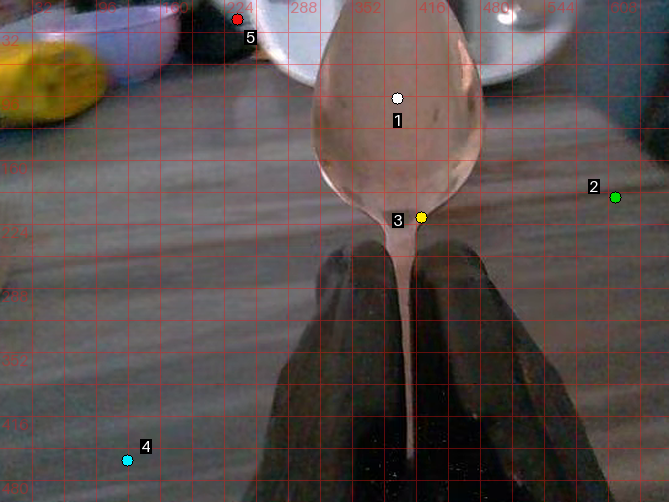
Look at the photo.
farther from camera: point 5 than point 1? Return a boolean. true
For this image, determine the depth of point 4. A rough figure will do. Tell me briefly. Depth: 162 mm.
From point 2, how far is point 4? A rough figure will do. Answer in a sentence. I'd say 254 mm.
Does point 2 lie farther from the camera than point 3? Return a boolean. true
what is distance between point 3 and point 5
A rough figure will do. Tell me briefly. Straight line: 554 mm.
